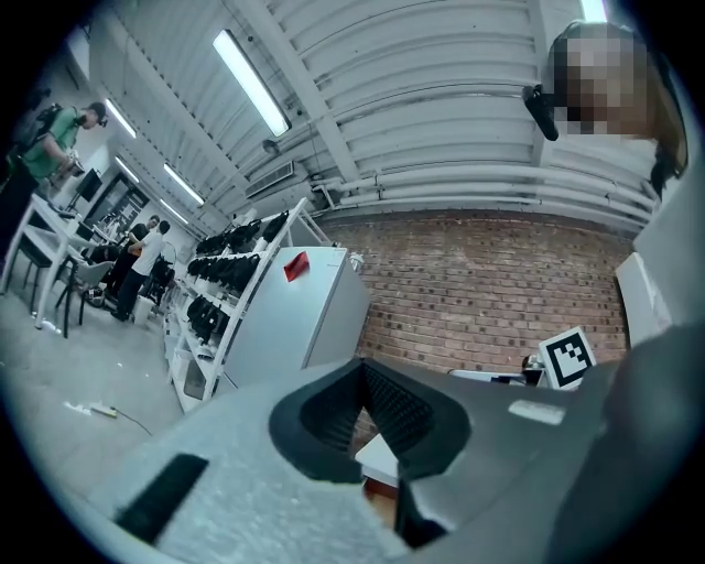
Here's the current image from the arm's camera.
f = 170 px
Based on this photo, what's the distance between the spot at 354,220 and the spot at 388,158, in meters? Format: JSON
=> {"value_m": 0.84}
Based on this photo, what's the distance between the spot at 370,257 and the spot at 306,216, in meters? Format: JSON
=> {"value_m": 0.70}
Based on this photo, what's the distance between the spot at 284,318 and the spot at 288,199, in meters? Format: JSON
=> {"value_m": 2.06}
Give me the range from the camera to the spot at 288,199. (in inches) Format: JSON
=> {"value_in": 86}
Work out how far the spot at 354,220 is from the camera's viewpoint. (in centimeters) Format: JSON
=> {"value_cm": 202}
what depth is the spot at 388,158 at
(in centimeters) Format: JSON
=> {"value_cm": 162}
